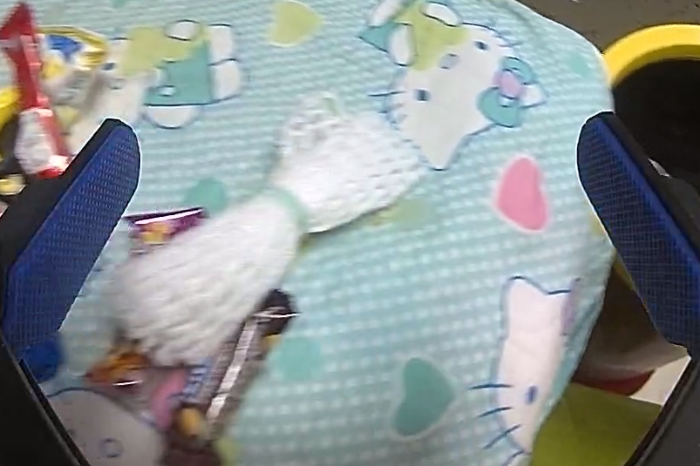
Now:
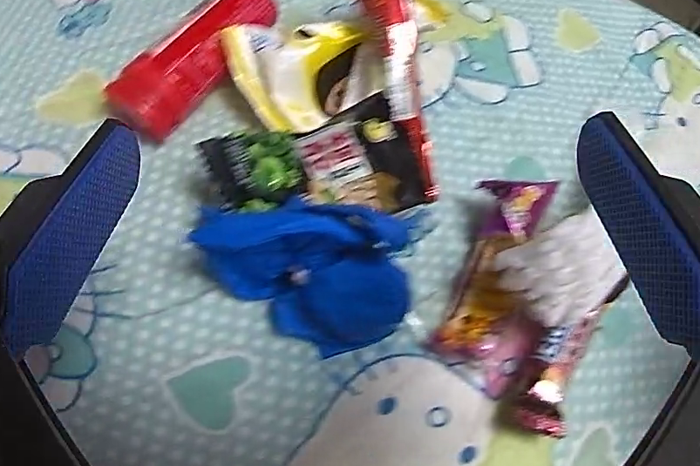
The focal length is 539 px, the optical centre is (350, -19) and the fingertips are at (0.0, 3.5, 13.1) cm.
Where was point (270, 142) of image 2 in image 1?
out of view
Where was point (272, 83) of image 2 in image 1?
out of view
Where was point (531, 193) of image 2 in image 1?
[161, 225]
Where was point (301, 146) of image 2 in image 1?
out of view
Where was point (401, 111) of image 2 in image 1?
[38, 163]
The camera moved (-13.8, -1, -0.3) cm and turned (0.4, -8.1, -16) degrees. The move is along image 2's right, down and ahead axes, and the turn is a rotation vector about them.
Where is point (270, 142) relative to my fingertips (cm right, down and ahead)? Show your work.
Same point in image 1: out of view, so can't triangulate
Estimated depth ≈ 18.6 cm
Right of the camera ≈ -2.9 cm
Down from the camera ≈ 5.8 cm
From the fingertips = (right, down, depth) − fingertips = (-2.9, 5.8, 18.6) − (0.0, 3.5, 13.1) = (-2.9, 2.3, 5.5) cm
Would the fingertips close on that exact spot? no
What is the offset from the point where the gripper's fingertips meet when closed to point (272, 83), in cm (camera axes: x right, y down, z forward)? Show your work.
Same point in image 1: out of view, so can't triangulate
Estimated depth ≈ 22.2 cm
Right of the camera = (x − centre x) × depth ÷ focal length = (272 − 350) × 22.2 ÷ 539 = -3.2 cm
Down from the camera = (y − centre y) × depth ÷ focal length = (83 − (-19)) × 22.2 ÷ 539 = 4.2 cm
From the fingertips = (right, down, depth) − fingertips = (-3.2, 4.2, 22.2) − (0.0, 3.5, 13.1) = (-3.2, 0.7, 9.1) cm
Would the fingertips close on that exact spot? no
